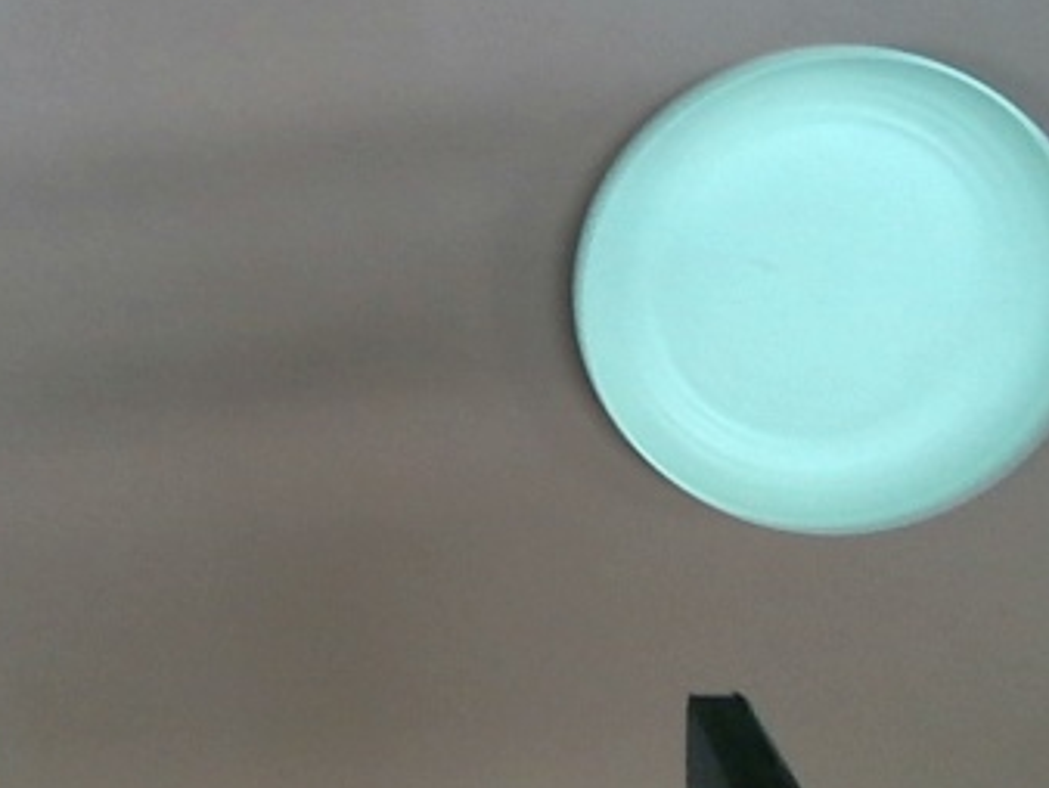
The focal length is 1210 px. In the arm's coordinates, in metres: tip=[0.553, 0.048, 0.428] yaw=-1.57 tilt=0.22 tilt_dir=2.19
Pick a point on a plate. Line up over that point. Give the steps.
Plate: pixel (836, 277)
Where the gripper would land: (539, 198)
Gap right in the image ≈ 0.138 m
Gap up in the image ≈ -0.034 m
Image right, in the arm's axes = (cos(yaw), sin(yaw)) = (cos(-1.57), sin(-1.57)) = (0.001, -1.000)
Image up, in the arm's axes = (-sin(yaw), cos(yaw)) = (1.000, 0.001)
Move = gap right * image right + gap up * image up = 0.138 * (0.001, -1.000) + (-0.034) * (1.000, 0.001) = (-0.034, -0.138) m
Goal = tip + move = (0.553, 0.048) + (-0.034, -0.138) = (0.519, -0.090) m
Distance to move = sqrt((-0.034)^2 + (-0.138)^2) = 0.142 m
Already lined up (within 0.02 m)? 0.142 >= 0.02, so no
